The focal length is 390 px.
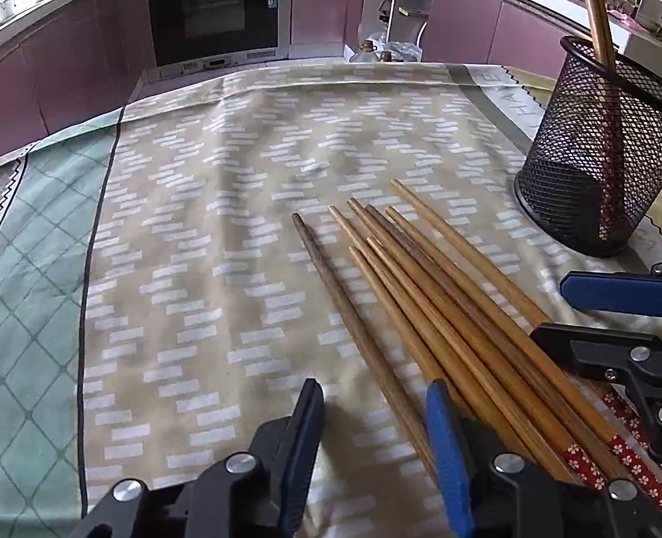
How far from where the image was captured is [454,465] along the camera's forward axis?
0.243ft

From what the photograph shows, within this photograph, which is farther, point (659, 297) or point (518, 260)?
point (518, 260)

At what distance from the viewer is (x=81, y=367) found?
0.424 feet

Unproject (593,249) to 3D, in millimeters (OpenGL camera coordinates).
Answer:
(141, 13, -175)

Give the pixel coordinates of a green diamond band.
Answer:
(19, 290)

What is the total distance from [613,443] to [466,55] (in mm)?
1217

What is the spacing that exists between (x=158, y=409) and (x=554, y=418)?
0.143 m

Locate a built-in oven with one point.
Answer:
[217, 7]

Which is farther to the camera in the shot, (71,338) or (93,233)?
(93,233)

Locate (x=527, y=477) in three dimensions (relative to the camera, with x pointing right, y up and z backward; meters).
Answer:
(0.039, -0.043, -0.063)

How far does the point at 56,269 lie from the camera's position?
0.160 meters

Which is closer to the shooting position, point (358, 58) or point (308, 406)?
point (308, 406)

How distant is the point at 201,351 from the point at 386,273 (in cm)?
8.1

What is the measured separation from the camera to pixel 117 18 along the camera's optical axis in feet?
4.766

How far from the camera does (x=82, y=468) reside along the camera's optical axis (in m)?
0.103

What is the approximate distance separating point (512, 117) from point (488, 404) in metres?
0.246

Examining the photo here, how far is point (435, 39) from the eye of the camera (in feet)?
3.840

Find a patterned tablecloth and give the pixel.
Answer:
(220, 277)

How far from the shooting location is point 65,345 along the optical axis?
0.442 ft

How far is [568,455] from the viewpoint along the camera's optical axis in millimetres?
106
